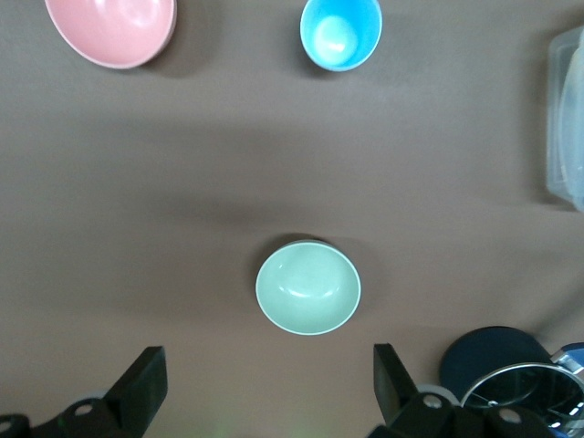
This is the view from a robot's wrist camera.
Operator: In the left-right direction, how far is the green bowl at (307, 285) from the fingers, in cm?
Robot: Right 3.2 centimeters.
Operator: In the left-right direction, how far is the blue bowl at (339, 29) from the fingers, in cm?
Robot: Right 6.5 centimeters.
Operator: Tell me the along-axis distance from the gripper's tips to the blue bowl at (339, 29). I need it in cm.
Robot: About 26.1 centimeters.
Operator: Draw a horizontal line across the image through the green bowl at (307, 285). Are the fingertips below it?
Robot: Yes.
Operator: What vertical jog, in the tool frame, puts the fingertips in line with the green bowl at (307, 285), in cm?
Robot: Down 7.2 centimeters.
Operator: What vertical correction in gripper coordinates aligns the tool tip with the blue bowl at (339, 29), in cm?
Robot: Up 24.6 centimeters.
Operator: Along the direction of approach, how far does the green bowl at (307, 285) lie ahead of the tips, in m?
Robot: About 0.335 meters.
